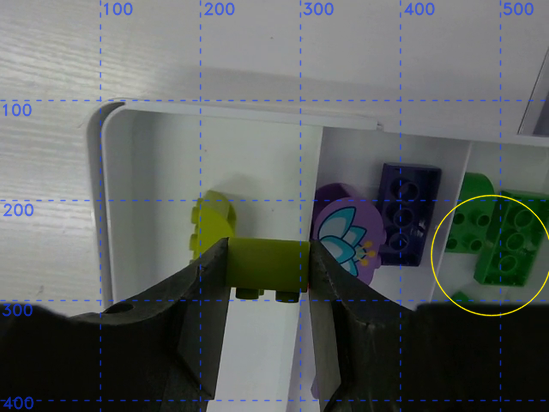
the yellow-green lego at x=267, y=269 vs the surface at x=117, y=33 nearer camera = The yellow-green lego at x=267, y=269.
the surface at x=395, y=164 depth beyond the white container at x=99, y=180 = 37 millimeters.
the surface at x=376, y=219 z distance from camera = 181 millimeters.
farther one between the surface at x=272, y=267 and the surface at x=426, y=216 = The surface at x=426, y=216.
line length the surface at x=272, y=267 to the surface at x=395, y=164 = 105 millimeters.
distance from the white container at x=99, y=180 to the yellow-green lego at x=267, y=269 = 93 millimeters.
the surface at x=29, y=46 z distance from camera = 173 millimeters.
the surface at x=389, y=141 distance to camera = 198 millimeters.
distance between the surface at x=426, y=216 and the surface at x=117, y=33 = 201 millimeters.
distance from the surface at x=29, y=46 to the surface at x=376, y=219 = 203 millimeters.
